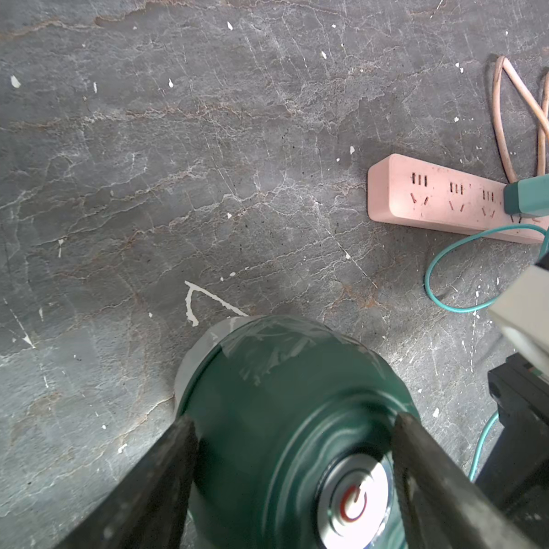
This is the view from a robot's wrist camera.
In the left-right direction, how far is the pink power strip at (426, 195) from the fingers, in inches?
Right 4.0 inches
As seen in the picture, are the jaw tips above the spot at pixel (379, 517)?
Yes
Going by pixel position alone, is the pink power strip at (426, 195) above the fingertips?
Yes
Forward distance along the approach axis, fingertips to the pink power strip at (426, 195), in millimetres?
168 millimetres
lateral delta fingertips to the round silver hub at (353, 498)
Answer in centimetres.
Right 1.7 centimetres
